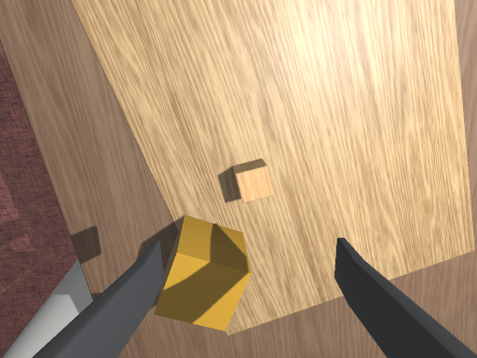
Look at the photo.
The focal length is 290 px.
Operator: Are the gripper and the block near (253, 180) aligned to within 4 cm?
Robot: Yes
Operator: Relative to the gripper's current aim, how far over and up or down is the block near (204, 274), in cm?
Robot: 3.0 left, then 4.1 down
Operator: Before grasping pixel (257, 28), what lateral and vertical alignment move is needed, in cm?
Robot: 0.7 right, then 12.6 up
Operator: Is the pointing axis of your fingers within 2.8 cm of pixel (223, 290)?
Robot: No
Operator: Estimate how far pixel (441, 97) sits to the left or right of the gripper tips. [cm]
Robot: 16.1 right
Operator: How far ahead of the fingertips is the block near (253, 180), measured along the gripper's pointing direction, in cm?
Robot: 8.5
Operator: Which direction, up or down in its own view, must the hand go to point right at pixel (441, 97)?
Robot: up
Operator: How much does the wrist need to advance for the fingertips to be even with the block near (204, 274), in cm?
Robot: 4.7
